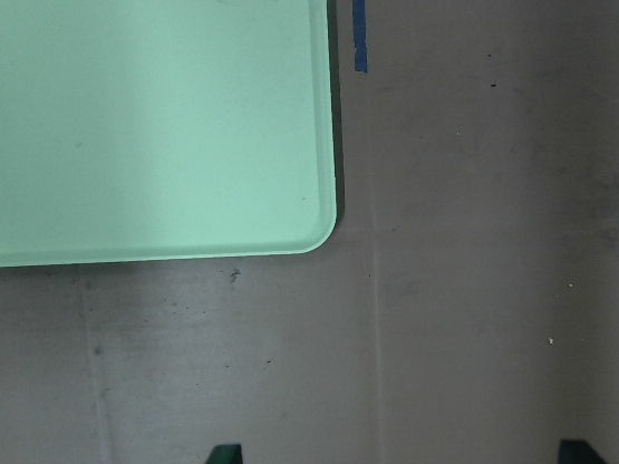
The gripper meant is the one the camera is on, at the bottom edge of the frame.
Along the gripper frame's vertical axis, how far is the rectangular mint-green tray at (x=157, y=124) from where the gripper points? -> up: 14.8 centimeters
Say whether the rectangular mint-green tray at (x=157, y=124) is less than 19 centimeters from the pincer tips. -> no
